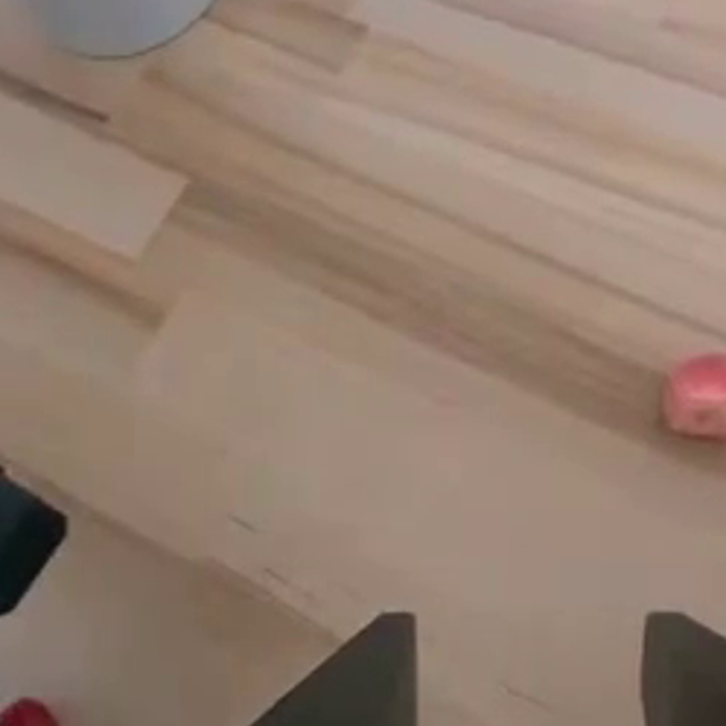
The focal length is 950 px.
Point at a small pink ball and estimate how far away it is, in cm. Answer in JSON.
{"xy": [709, 397], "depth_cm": 32.0}
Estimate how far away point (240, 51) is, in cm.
41.0
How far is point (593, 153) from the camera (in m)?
0.377
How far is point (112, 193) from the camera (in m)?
0.395
